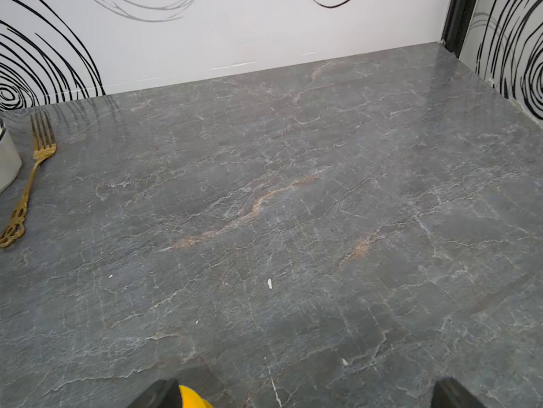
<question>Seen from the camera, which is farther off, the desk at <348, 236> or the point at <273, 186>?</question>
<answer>That would be the point at <273, 186>.</answer>
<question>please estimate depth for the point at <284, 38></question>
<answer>Around 51.4 cm.</answer>
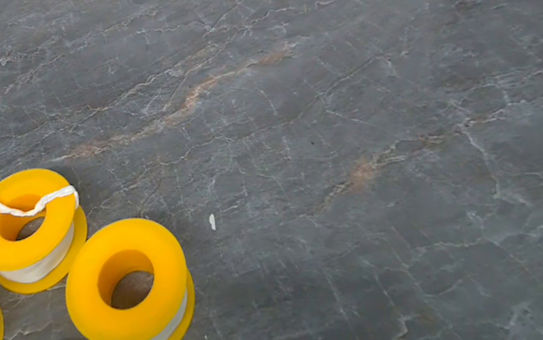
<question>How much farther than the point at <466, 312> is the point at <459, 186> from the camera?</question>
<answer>Around 3.5 cm deeper.</answer>
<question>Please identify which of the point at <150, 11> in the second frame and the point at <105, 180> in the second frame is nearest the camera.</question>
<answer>The nearer one is the point at <105, 180> in the second frame.</answer>
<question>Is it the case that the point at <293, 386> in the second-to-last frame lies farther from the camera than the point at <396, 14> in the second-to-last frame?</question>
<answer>No</answer>
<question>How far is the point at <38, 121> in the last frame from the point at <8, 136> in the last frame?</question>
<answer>It comes to 2.3 cm.</answer>
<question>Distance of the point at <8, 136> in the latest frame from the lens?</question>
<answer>Roughly 28.1 cm from the viewpoint.</answer>
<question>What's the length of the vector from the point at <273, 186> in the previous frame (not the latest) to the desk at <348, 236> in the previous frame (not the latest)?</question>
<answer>Just about 10.2 cm.</answer>
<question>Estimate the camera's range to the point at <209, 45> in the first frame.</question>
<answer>Roughly 51.5 cm from the viewpoint.</answer>
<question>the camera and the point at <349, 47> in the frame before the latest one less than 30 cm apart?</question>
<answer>No</answer>
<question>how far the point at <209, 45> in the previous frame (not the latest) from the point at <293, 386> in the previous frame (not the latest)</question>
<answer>49.2 cm or so.</answer>
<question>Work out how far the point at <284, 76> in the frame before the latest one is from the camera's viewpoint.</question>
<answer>Roughly 49.2 cm from the viewpoint.</answer>
